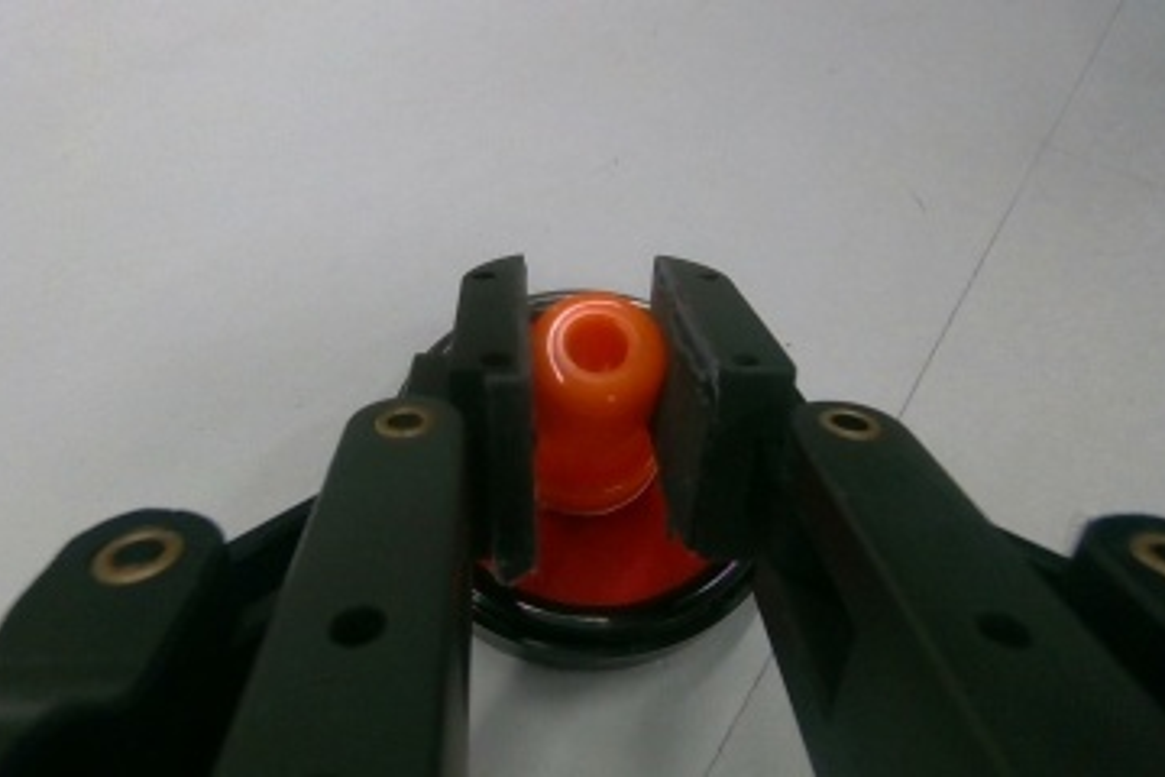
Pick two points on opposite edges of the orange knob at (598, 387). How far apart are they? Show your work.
Real span ≈ 3.1 cm
Edges: (598, 296), (598, 513)
Span in the image = 513 - 296 = 217 px
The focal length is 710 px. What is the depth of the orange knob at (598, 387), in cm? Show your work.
Distance = focal length * real span / span in the image = 710 * 3.1 / 217 = 10.1 cm
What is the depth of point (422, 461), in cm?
6.6
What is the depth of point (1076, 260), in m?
0.163
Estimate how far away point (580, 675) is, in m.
0.109
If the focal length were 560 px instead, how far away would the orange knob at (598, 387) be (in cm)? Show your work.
Distance = focal length * real span / span in the image = 560 * 3.1 / 217 = 8.0 cm
